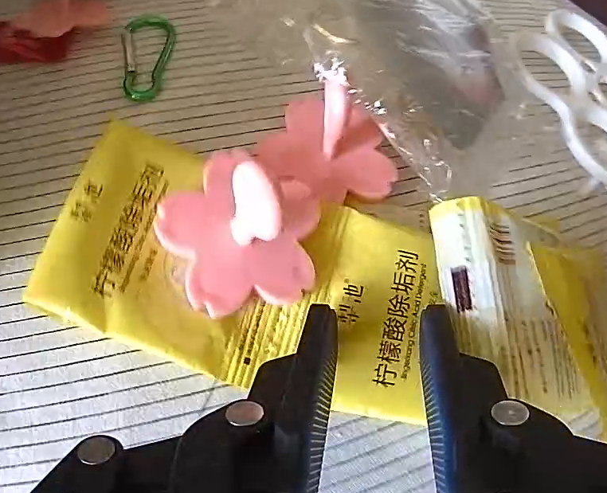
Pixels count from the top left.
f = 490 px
Q: What's the camera depth reading for the spot at x=11, y=121?
A: 151 millimetres.
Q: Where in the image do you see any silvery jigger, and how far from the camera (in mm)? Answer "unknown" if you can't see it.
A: unknown
